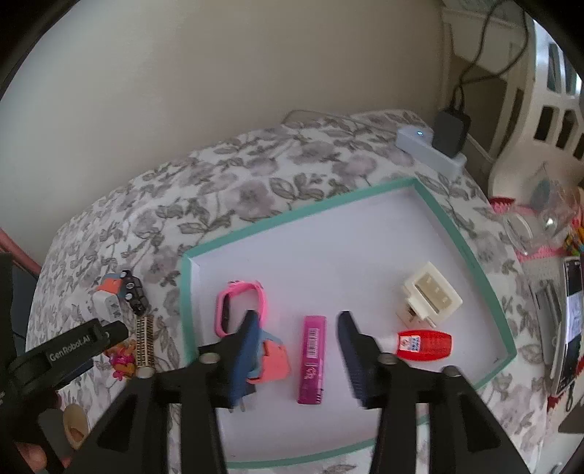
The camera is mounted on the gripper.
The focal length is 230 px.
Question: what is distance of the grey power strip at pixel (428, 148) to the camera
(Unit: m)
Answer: 0.262 metres.

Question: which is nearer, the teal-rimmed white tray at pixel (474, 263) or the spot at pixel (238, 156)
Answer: The teal-rimmed white tray at pixel (474, 263).

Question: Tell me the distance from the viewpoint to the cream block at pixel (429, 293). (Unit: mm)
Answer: 171 millimetres.

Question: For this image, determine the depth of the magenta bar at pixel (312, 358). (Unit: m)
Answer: 0.176 metres.

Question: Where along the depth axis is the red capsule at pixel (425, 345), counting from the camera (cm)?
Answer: 15.3 centimetres.

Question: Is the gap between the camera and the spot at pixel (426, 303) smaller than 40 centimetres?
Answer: Yes.

